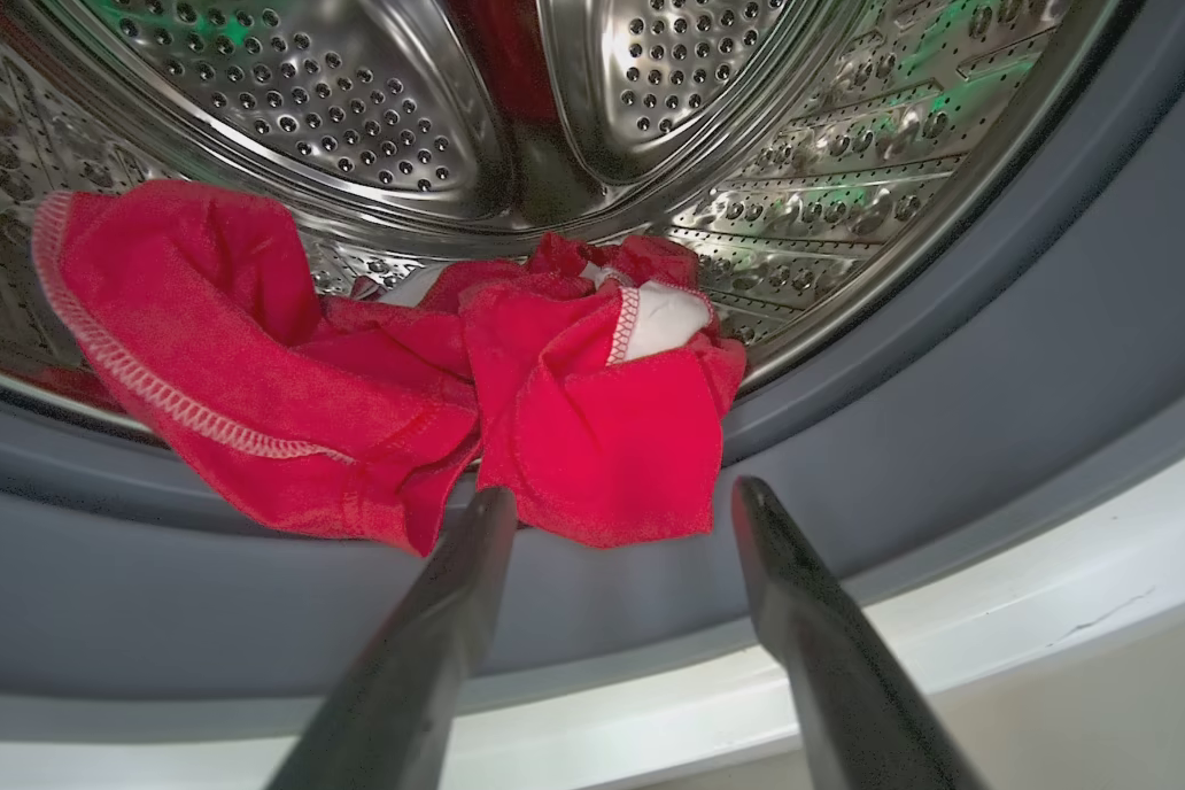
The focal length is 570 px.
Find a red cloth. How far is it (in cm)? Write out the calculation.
Location: (316, 396)
Edges: (79, 342), (719, 418)
Span in the image = √((719 - 79)² + (418 - 342)²) = 644 px
Actual span ≈ 16.5 cm
Depth = focal length · actual span / span in the image = 570 · 16.5 / 644 = 14.6 cm
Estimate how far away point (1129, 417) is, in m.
0.106
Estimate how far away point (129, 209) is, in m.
0.144
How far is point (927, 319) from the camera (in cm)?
15.2
